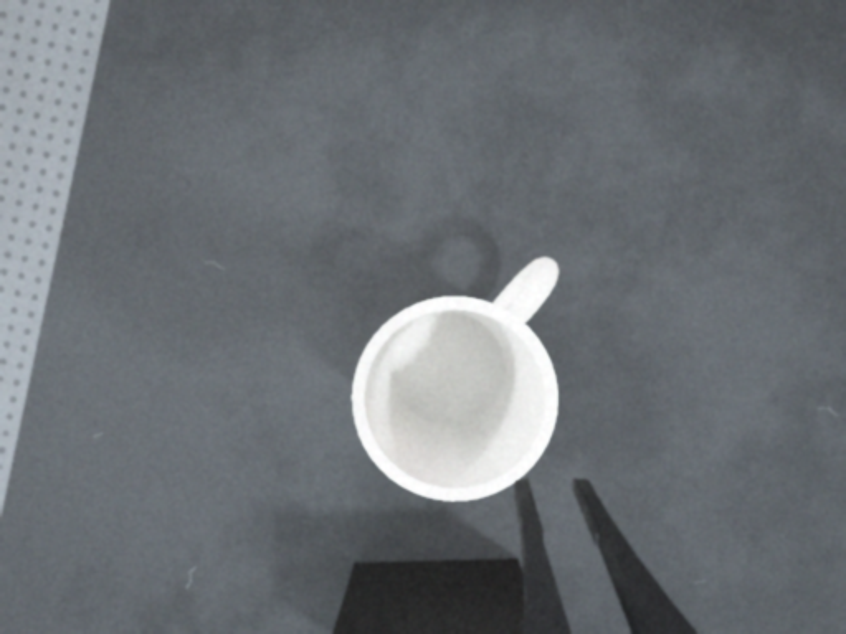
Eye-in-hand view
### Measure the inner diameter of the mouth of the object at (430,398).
Approximately 7 cm

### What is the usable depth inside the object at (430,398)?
Approximately 9 cm

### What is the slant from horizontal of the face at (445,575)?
Approximately 90 deg

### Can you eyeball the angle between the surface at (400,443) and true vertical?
Approximately 2 deg

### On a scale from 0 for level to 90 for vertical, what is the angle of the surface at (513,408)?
Approximately 87 deg

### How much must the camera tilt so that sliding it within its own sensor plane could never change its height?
Approximately 2 deg

